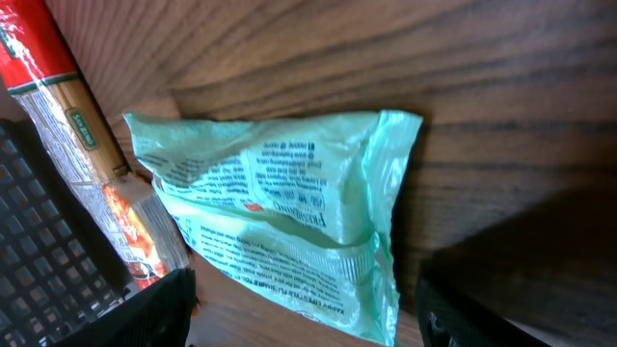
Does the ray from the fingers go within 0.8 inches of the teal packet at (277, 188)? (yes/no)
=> No.
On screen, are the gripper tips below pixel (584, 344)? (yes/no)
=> No.
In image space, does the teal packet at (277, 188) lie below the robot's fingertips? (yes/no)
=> No.
